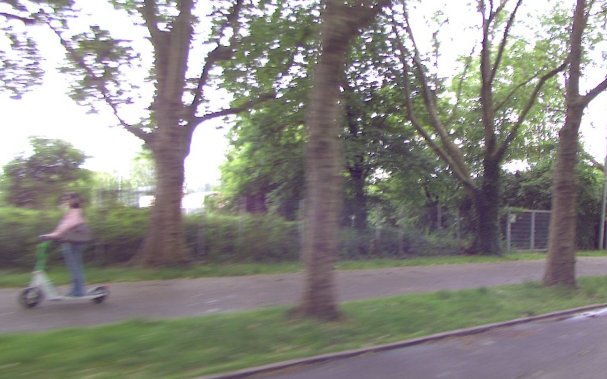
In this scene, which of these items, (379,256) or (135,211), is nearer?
(135,211)

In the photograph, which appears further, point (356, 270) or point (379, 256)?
point (379, 256)

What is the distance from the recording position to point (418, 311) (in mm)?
8756

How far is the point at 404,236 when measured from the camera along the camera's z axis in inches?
864

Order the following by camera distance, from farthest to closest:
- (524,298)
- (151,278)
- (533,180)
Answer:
1. (533,180)
2. (151,278)
3. (524,298)

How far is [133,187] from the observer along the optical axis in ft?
47.3

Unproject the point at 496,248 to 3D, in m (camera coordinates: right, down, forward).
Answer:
(8.24, 2.43, 21.50)

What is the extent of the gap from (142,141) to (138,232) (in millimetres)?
2450

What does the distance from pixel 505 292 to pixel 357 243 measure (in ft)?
27.2

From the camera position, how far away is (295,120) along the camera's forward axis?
1057 inches

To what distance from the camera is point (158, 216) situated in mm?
13685

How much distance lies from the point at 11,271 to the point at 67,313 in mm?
5438

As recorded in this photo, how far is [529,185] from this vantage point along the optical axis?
28354mm

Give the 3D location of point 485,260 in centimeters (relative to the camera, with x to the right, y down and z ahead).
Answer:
(687, 257, 1898)

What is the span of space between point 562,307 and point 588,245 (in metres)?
22.2

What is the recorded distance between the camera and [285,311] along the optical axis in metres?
8.00

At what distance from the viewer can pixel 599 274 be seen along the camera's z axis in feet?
47.6

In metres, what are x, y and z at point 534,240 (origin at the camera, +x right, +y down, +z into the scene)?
(11.75, 2.48, 25.46)

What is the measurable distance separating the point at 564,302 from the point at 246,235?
9530mm

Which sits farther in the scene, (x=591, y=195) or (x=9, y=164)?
(x=591, y=195)

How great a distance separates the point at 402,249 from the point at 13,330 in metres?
15.5

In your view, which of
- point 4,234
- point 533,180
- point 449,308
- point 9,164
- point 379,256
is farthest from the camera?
point 533,180

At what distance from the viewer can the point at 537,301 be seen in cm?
1000
